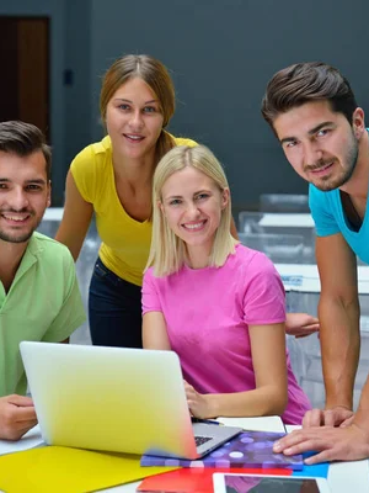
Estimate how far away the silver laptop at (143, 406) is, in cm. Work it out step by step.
Edge pixels: (36, 413), (240, 429)
Physical size: about 36.8 cm
Size in the image = sqrt((240 - 36)^2 + (429 - 413)^2) = 205 px
Focal length: about 980 px
Distance from the camera = focal length * physical size / size in the image = 980 * 36.8 / 205 = 175.9 cm
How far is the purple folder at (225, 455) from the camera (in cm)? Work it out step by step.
Edge pixels: (146, 454), (308, 455)
Physical size: about 28.9 cm
Size in the image = sqrt((308 - 146)^2 + (455 - 454)^2) = 162 px
Distance from the camera = focal length * physical size / size in the image = 980 * 28.9 / 162 = 174.8 cm
